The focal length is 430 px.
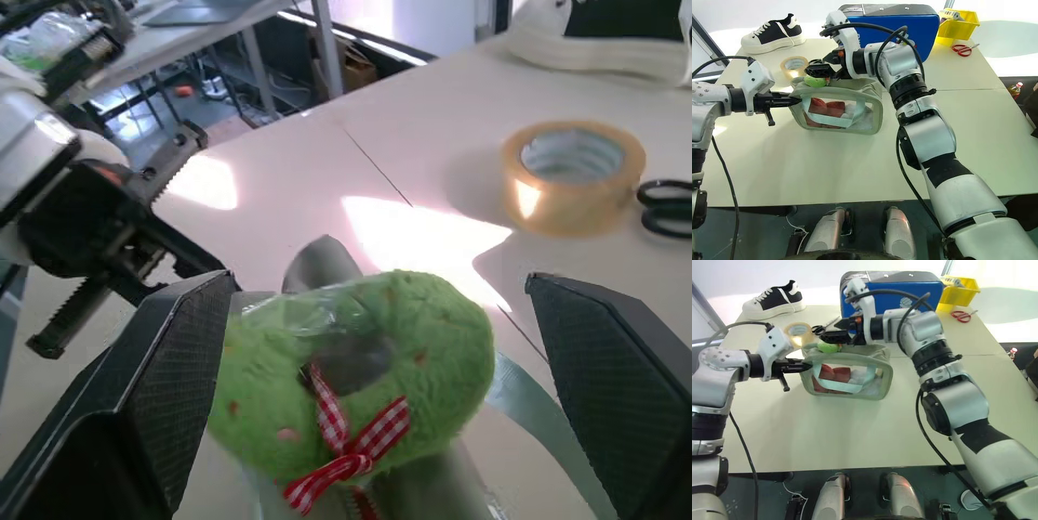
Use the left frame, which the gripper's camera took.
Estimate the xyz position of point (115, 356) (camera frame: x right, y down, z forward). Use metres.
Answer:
(-0.033, 0.014, 0.063)

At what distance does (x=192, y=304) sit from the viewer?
0.080m

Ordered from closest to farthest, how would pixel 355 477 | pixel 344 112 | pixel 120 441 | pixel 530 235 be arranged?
pixel 120 441, pixel 355 477, pixel 530 235, pixel 344 112

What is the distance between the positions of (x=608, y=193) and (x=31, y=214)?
0.364 m

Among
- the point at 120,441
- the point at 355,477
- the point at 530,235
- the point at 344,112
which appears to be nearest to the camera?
the point at 120,441

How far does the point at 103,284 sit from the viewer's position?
167 millimetres

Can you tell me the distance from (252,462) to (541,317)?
0.086 metres

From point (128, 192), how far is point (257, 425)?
0.100 m

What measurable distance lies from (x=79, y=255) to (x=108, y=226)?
1.4 centimetres

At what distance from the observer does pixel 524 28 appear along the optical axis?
1.777 feet

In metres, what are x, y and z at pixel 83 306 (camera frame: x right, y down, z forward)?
(-0.101, 0.019, 0.167)

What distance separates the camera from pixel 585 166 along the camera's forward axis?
37.0 centimetres

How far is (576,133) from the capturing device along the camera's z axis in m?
0.368

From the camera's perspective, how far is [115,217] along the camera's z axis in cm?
15.9

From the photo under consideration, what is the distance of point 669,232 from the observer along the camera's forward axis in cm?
31.2

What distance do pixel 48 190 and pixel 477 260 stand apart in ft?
0.964

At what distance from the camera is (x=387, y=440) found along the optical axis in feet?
0.388

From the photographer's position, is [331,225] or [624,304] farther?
[331,225]

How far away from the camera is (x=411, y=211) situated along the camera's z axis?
411 mm

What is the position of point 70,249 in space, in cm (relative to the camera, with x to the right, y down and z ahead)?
(-9.9, -0.4, 15.4)

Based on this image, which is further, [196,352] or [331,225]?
[331,225]

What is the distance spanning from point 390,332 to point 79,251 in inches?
4.57

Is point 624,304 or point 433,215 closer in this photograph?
point 624,304
